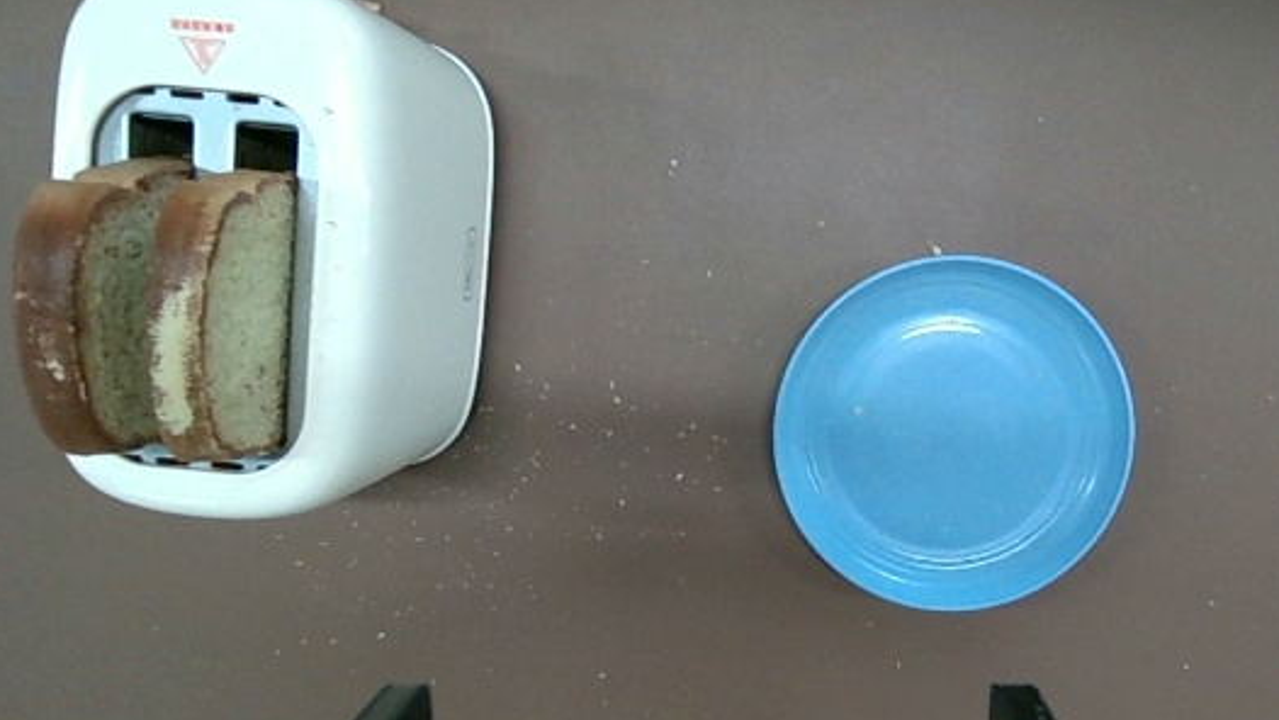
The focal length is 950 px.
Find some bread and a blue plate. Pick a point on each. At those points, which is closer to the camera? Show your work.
Bread: at (227, 227), depth ≈ 32.0 cm
Blue plate: at (951, 441), depth ≈ 53.6 cm
Depths: 32.0 < 53.6
Closer: bread
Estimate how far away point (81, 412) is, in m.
0.32
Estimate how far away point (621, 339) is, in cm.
53.6
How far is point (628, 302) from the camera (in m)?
0.53
